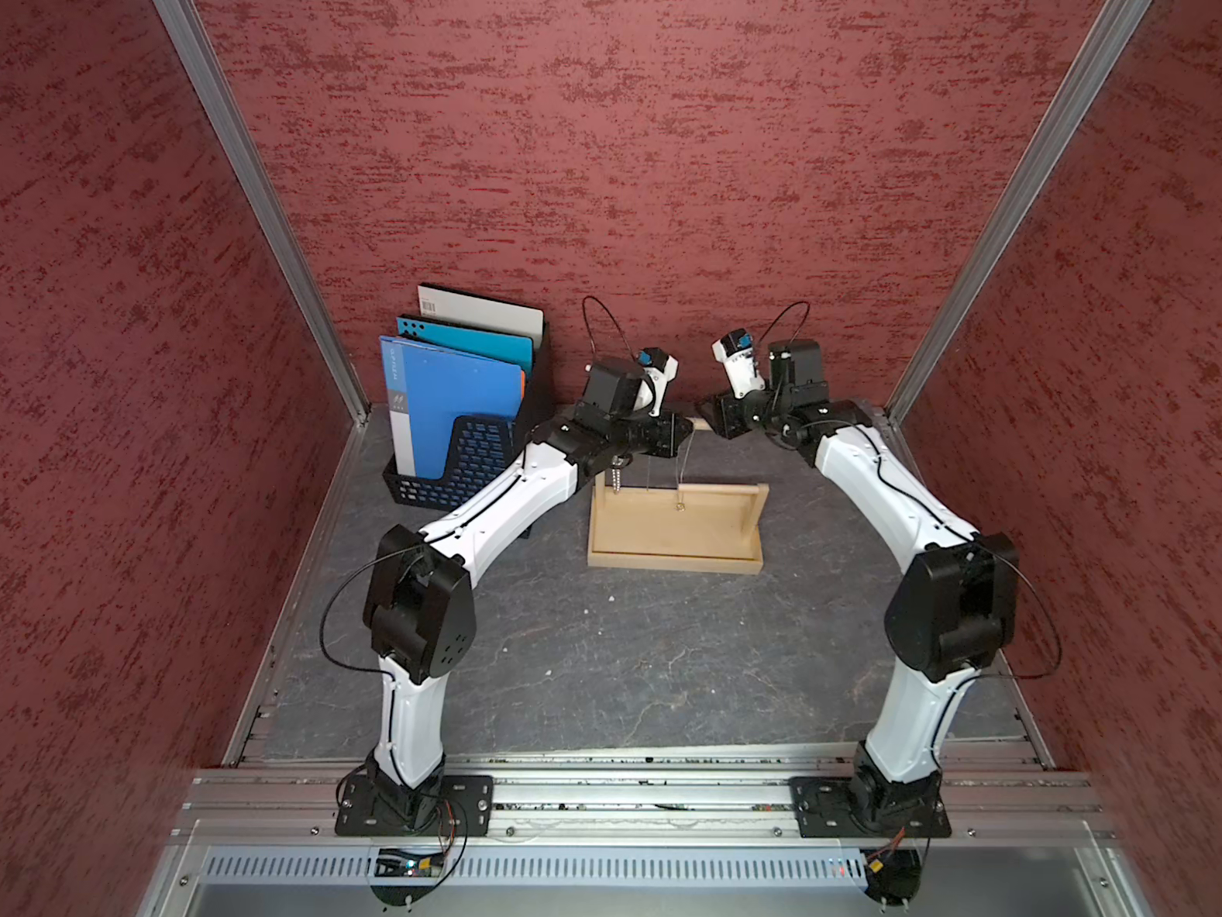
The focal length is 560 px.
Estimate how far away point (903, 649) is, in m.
0.544
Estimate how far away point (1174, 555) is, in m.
0.665
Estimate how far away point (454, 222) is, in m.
0.934
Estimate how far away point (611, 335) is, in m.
1.115
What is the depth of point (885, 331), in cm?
111.5
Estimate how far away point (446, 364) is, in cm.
89.0
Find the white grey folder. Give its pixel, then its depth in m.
(477, 313), 0.997 m
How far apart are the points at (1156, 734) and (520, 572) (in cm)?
88.5
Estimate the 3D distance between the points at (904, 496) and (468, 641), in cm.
45.2
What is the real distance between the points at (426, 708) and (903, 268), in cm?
103.3
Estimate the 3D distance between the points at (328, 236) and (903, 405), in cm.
119.6
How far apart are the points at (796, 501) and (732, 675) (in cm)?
37.7
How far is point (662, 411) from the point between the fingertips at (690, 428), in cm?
10.8
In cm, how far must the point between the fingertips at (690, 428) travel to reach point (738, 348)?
13.7
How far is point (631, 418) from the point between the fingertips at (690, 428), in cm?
14.7
